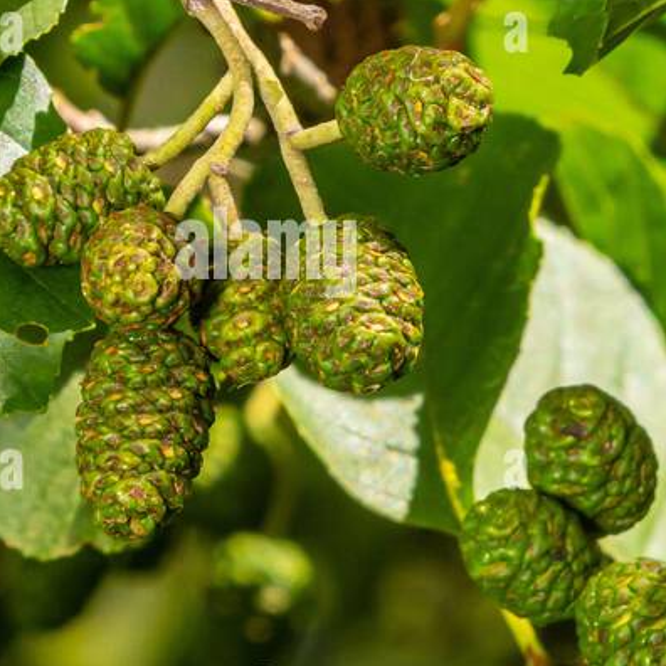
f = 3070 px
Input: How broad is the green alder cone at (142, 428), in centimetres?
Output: 1 centimetre
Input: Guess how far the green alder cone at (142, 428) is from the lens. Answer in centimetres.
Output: 25 centimetres
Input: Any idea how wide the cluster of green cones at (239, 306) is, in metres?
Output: 0.04 metres
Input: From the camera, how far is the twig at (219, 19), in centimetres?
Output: 24 centimetres
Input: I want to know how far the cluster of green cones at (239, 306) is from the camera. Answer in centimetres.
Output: 25 centimetres
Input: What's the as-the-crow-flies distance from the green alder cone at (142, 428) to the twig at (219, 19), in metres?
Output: 0.03 metres
